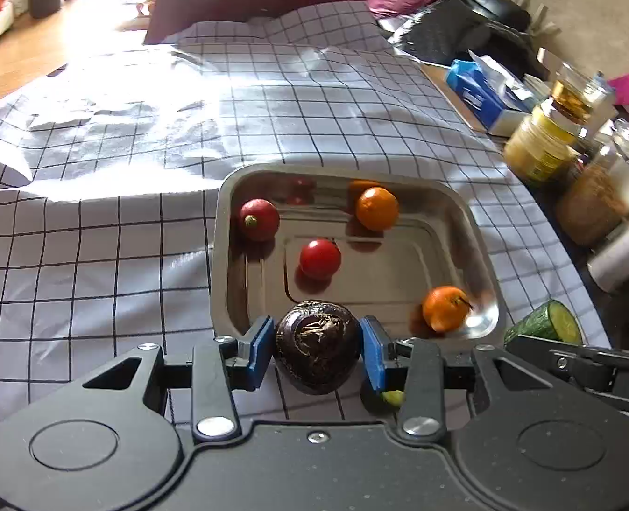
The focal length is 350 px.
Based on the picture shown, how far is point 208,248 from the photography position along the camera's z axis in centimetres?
28.6

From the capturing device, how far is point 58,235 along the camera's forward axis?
0.838 ft

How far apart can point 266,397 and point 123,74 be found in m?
0.467

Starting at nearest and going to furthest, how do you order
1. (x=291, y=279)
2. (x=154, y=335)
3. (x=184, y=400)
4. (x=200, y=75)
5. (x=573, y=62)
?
(x=184, y=400) < (x=154, y=335) < (x=291, y=279) < (x=200, y=75) < (x=573, y=62)

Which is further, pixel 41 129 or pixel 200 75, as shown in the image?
pixel 200 75

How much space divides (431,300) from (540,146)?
12.34 inches

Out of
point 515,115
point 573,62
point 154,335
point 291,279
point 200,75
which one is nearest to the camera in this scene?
point 154,335

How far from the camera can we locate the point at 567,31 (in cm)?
104.2

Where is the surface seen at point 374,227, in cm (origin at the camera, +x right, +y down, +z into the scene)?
(5.6, -2.6, 31.9)

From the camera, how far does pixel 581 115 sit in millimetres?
344

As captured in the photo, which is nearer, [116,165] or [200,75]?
[116,165]

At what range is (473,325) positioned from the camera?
0.927 ft

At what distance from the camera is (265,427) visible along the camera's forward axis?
0.204 ft

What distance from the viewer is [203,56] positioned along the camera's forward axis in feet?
1.506

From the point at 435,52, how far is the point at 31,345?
3.116 ft

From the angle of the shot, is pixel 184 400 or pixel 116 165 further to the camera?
pixel 116 165

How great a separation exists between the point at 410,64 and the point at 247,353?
25.99 inches

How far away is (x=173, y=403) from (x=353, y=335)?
0.513 feet

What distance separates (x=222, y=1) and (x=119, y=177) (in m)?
0.510

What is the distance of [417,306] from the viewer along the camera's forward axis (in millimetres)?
301

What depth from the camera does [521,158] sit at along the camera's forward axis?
43.1 centimetres

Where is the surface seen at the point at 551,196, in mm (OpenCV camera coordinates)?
(368, -88, 446)

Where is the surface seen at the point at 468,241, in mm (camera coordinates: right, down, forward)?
(153, -13, 324)
